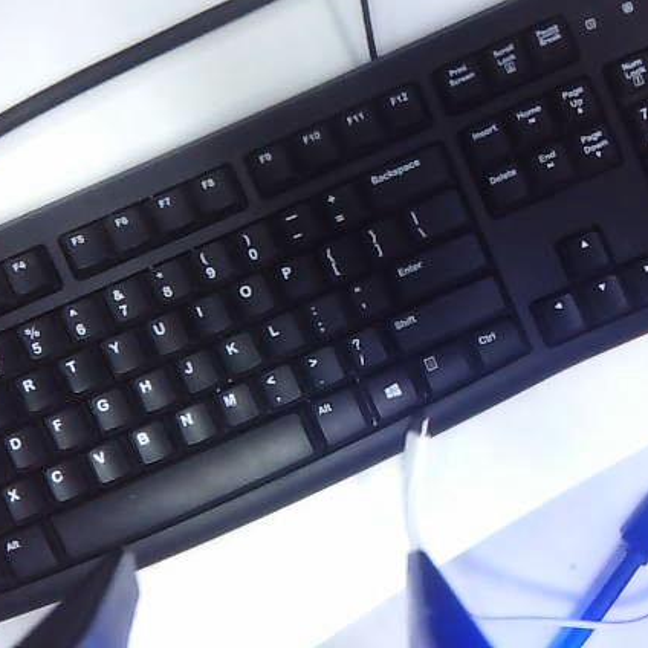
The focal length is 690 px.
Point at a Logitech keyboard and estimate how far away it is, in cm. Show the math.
Position in the image: (158, 358)
Endpoints: (252, 116), (400, 449)
Size in pixels = √((400 − 252)² + (449 − 116)²) = 364 px
Actual size ≈ 15.0 cm
Distance from the camera = focal length × actual size / size in pixels = 690 × 15.0 / 364 = 28.4 cm
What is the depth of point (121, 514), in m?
0.287
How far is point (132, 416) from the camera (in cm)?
28.5
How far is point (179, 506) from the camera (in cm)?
28.7
